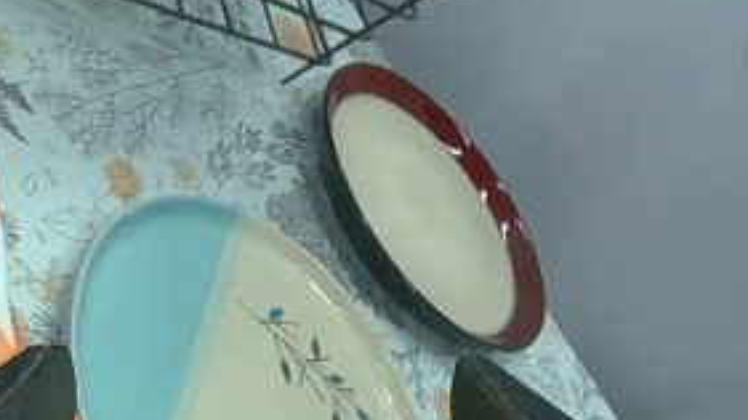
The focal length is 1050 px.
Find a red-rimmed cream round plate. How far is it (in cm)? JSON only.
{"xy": [432, 211], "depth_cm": 65.7}
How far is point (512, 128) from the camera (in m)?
0.76
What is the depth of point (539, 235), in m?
0.76
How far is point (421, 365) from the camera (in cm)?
56.8
